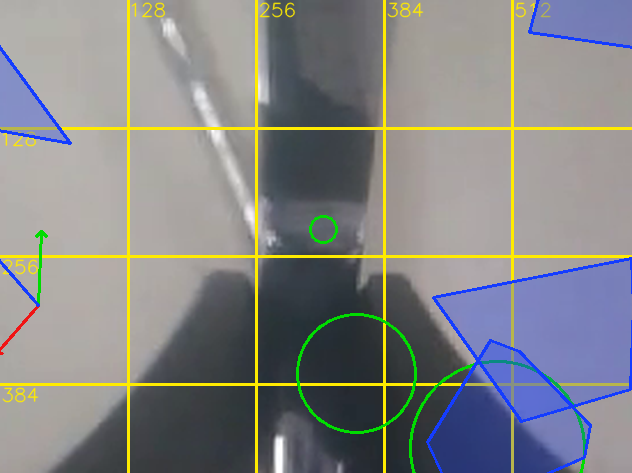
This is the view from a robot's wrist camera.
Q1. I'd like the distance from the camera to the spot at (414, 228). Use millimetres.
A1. Depth: 218 mm.

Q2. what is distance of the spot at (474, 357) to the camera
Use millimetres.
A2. About 227 mm from the camera.

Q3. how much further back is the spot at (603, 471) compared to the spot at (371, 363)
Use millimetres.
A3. The gap is 132 mm.

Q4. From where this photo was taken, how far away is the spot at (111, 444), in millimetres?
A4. Roughly 83 mm from the viewpoint.

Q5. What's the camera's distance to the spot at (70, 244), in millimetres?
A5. Somewhere near 229 mm.

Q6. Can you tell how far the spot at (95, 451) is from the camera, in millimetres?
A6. I'd estimate 82 mm.

